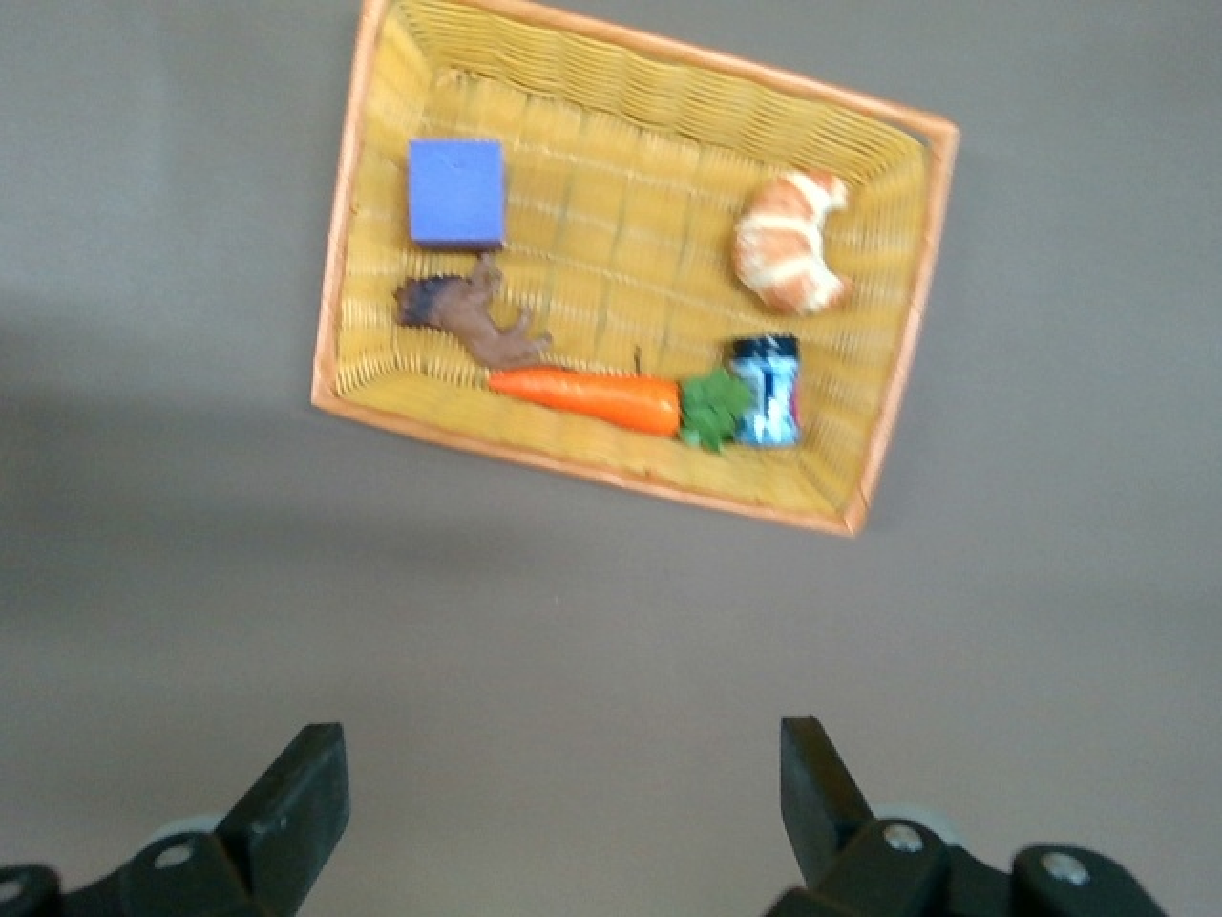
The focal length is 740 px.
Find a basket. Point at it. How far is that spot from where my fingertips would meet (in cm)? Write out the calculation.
Where the fingertips would meet: at (566, 730), depth ≈ 16.4 cm
Basket: at (638, 138), depth ≈ 53.7 cm
Ahead = object depth - fingertip depth = 53.7 - 16.4 = 37.3 cm
Right of the fingertips ≈ 2.8 cm
Down from the fingertips ≈ -29.5 cm
Total distance = sqrt(ahead^2 + right^2 + down^2) = sqrt(37.3^2 + 2.8^2 + (-29.5)^2) = 47.6 cm
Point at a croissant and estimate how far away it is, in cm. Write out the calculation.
Position in the image: (778, 234)
Edge pixels: (790, 172), (790, 312)
Size in the image = 312 - 172 = 140 px
Actual size ≈ 9.5 cm
Distance = focal length * actual size / size in the image = 740 * 9.5 / 140 = 50.2 cm
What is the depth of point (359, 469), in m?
0.561
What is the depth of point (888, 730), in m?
0.610
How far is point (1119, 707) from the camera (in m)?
0.615
